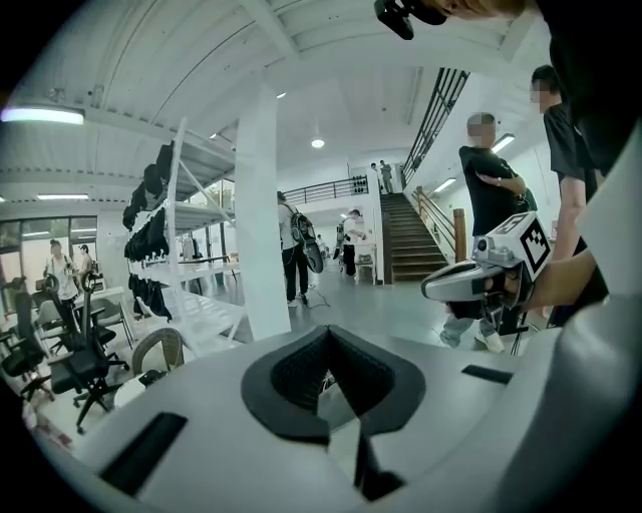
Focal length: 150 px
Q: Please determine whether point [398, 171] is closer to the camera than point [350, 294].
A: No
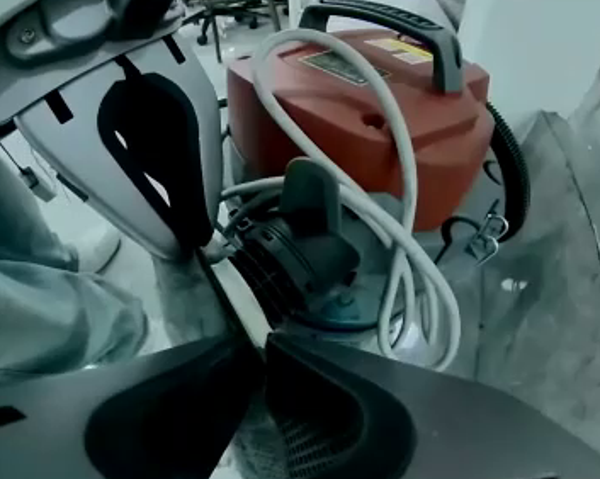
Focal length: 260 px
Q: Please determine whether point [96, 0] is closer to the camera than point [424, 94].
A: Yes
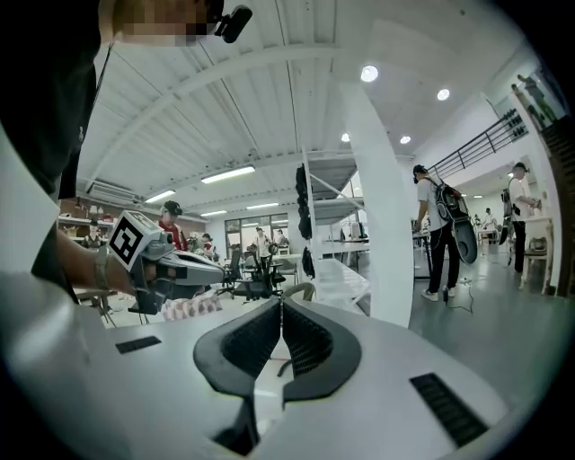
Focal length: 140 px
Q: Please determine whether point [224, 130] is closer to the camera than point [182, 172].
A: Yes
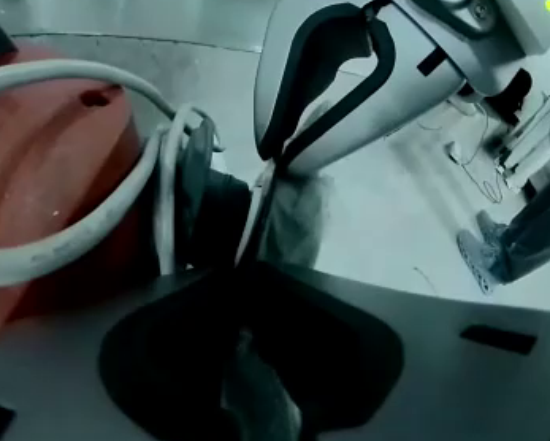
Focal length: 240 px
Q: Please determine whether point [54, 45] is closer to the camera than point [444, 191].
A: Yes
